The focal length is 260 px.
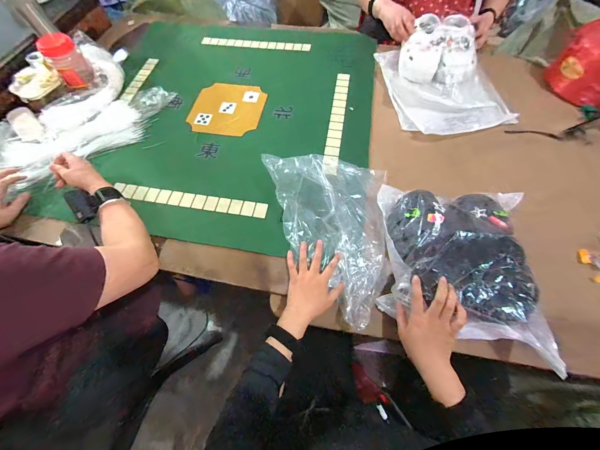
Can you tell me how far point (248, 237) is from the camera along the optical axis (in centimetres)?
59.6

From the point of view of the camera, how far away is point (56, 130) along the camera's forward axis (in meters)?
0.686

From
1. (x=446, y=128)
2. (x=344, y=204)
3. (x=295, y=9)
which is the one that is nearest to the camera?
(x=344, y=204)

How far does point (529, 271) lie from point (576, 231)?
0.695 m

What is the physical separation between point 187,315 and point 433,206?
40.72 inches

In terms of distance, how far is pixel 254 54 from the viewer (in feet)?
2.810

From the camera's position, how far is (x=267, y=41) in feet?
2.848

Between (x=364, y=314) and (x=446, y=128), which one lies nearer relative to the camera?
(x=364, y=314)

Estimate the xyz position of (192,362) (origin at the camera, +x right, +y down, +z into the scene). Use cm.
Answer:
(-41.9, 53.8, 99.7)

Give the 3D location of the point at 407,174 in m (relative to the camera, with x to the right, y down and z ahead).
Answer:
(0.346, -0.162, 0.825)

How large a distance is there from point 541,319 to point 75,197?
0.876 m

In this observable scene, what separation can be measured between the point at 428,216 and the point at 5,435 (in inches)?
36.94

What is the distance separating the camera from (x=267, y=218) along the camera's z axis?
591 millimetres

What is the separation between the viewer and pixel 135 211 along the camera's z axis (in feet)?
1.936

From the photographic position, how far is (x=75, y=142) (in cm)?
67.6

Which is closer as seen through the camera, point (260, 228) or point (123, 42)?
point (260, 228)

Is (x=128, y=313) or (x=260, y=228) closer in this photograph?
(x=260, y=228)

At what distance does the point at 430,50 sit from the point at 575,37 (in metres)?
0.330

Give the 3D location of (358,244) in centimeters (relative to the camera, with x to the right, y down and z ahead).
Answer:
(12.6, 4.2, 55.1)

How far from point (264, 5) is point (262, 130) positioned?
1.470 metres

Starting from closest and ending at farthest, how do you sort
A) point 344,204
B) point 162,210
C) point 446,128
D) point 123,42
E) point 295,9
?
1. point 344,204
2. point 162,210
3. point 446,128
4. point 123,42
5. point 295,9

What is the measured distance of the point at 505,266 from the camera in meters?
0.439

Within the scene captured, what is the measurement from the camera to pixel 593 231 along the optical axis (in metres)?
0.828
